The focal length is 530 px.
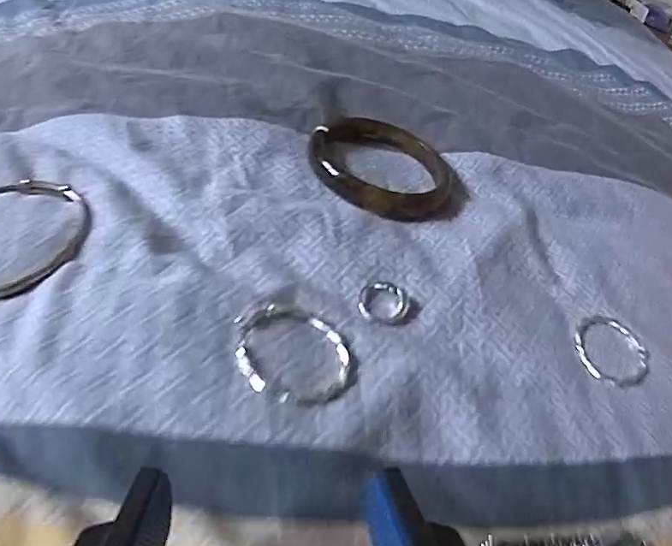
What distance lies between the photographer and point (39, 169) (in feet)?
0.726

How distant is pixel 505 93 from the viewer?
1.202ft

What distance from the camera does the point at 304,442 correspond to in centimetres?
15.5

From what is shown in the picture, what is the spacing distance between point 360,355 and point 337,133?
138 mm

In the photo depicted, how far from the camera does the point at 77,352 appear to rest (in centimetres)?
15.9

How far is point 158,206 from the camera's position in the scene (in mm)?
215

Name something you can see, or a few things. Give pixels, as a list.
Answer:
- twisted silver hoop (294, 356)
- small ring (384, 305)
- dark brown bangle (382, 169)
- thin silver bangle (14, 240)

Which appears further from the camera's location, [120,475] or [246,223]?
[246,223]

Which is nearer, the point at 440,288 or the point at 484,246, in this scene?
the point at 440,288

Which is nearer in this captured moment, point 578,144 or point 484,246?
point 484,246

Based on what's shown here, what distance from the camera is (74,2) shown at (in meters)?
0.389

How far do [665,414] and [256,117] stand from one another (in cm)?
24.9

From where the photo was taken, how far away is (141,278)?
0.611 ft

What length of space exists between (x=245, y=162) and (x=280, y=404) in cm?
13.1

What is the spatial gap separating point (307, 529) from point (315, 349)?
0.209 feet

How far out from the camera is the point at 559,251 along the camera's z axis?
0.252 metres

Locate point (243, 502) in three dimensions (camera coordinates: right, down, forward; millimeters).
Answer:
(-26, 65, 138)

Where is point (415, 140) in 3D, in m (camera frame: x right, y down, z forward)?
(0.045, -0.074, 0.286)
